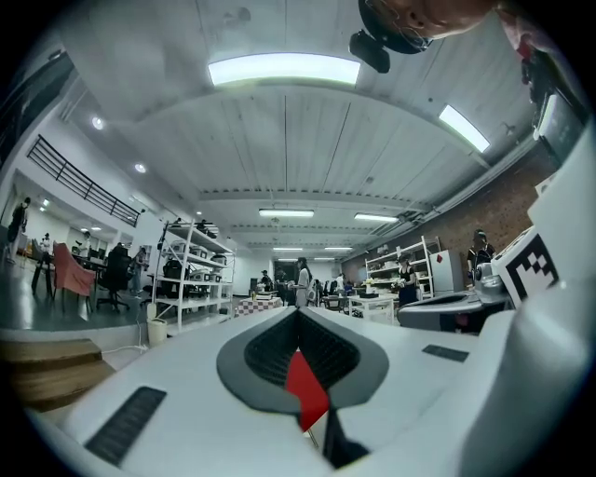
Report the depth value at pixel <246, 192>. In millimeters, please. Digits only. 2797
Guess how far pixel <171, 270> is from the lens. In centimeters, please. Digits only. 227.5
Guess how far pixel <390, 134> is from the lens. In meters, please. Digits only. 1.499
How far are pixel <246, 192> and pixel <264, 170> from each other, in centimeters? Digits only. 73.0
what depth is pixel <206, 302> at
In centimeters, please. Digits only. 230.9
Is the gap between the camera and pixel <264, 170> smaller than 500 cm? yes
